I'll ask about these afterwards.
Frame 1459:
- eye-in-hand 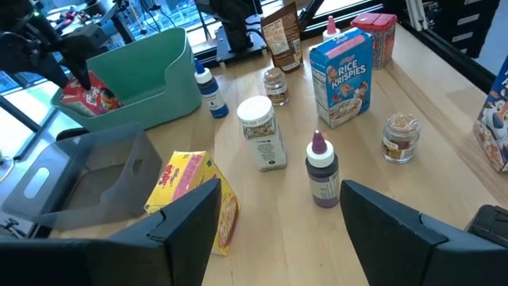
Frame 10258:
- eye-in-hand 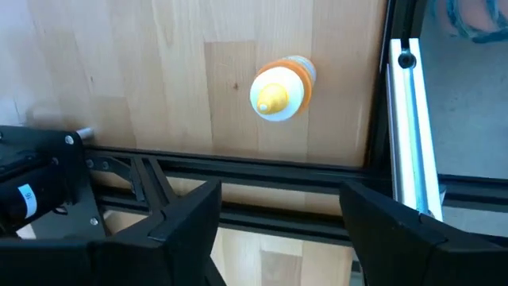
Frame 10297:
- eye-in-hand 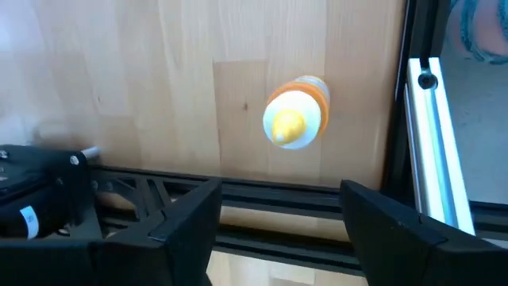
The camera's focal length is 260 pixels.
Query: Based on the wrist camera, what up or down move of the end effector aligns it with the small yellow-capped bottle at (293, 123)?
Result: Up by 2.5 centimetres
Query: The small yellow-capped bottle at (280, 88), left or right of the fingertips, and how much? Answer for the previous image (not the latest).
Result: Right by 0.2 centimetres
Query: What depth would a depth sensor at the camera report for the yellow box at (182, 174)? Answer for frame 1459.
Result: 25.5 centimetres
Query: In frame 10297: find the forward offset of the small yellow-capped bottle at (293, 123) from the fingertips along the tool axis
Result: 1.5 centimetres
